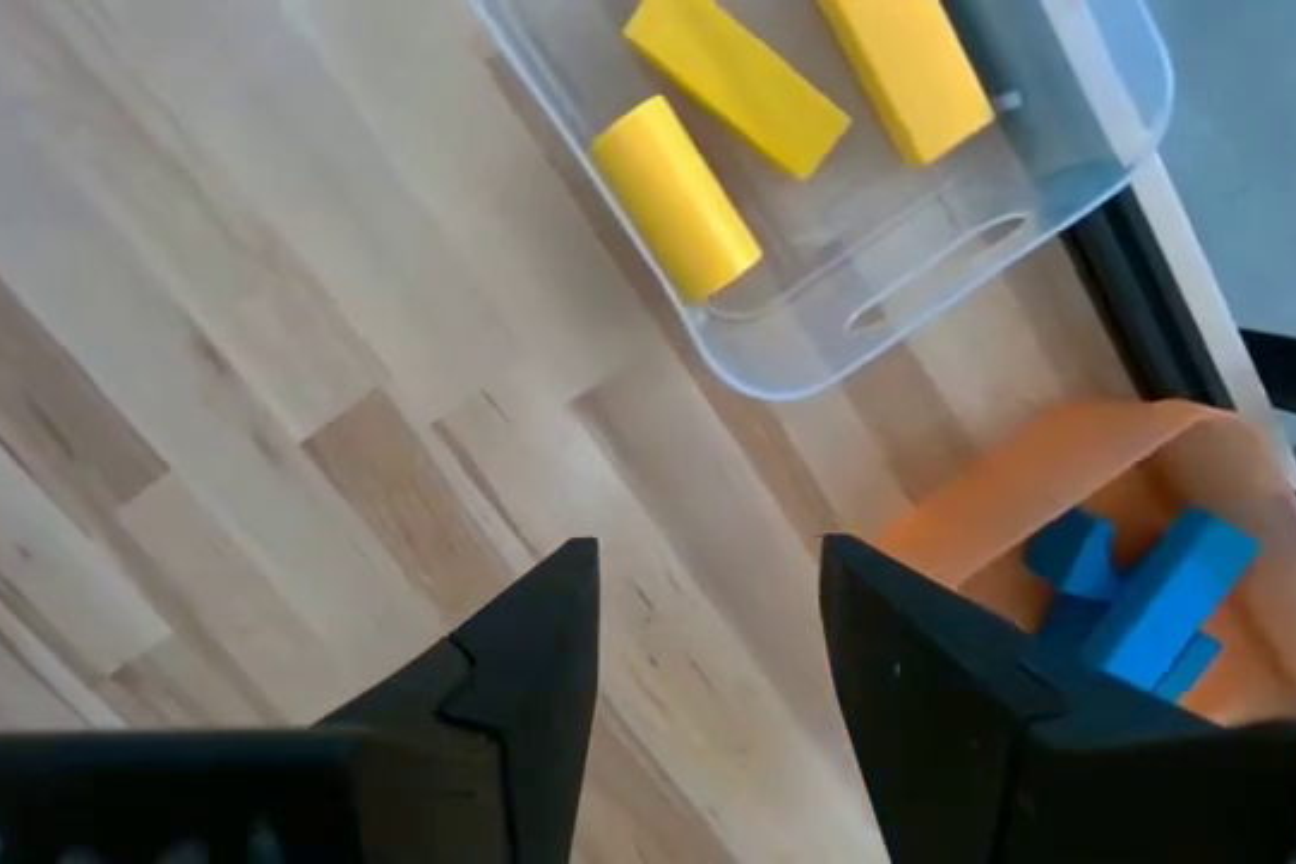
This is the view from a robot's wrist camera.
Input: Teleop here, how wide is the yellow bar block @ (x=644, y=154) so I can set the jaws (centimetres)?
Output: around 2.9 centimeters
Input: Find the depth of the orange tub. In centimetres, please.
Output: around 24.5 centimeters
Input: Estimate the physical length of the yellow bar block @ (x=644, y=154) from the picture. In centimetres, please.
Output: around 6.1 centimeters
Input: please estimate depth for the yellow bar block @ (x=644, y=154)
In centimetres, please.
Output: around 24.0 centimeters
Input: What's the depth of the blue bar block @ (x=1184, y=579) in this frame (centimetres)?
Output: around 27.4 centimeters
